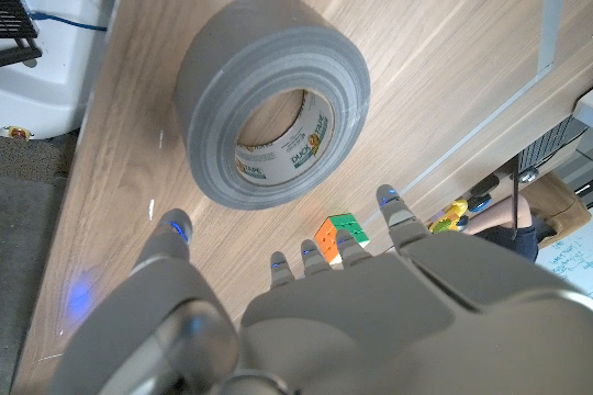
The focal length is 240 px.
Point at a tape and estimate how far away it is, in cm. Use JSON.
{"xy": [266, 51], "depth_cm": 12.6}
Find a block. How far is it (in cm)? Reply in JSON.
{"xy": [342, 221], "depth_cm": 41.1}
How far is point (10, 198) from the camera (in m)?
0.957
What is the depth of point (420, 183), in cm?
45.0
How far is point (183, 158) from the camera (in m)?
0.217
